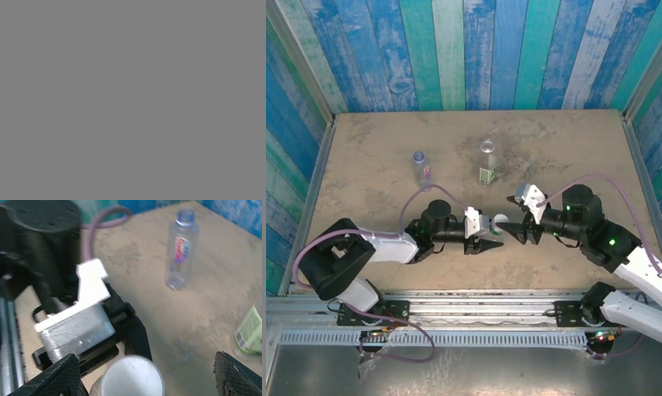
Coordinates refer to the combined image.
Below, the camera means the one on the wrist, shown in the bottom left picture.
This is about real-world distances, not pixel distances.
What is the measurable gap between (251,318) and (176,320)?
15.3 cm

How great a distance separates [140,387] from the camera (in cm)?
11.6

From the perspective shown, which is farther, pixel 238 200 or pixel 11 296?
pixel 238 200

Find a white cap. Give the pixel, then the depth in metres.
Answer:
(132, 384), 0.117 metres

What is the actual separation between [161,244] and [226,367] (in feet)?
1.816

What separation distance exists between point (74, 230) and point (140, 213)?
2.045ft

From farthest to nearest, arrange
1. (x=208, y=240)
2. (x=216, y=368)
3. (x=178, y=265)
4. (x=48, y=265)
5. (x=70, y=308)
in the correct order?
1. (x=208, y=240)
2. (x=178, y=265)
3. (x=48, y=265)
4. (x=70, y=308)
5. (x=216, y=368)

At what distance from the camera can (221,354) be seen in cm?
8.5

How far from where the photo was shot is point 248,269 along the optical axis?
0.505m

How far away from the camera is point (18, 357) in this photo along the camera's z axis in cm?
38.2

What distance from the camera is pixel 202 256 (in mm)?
550

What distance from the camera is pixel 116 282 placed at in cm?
49.6

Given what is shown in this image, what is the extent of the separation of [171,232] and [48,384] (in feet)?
1.146

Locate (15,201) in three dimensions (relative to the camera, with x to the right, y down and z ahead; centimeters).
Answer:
(-9.8, -8.2, 17.3)

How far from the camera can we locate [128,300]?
0.455 meters

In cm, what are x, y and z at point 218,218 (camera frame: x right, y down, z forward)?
(31.3, -28.7, 69.2)

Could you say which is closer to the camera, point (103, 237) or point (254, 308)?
point (254, 308)

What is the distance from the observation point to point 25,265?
0.210 meters
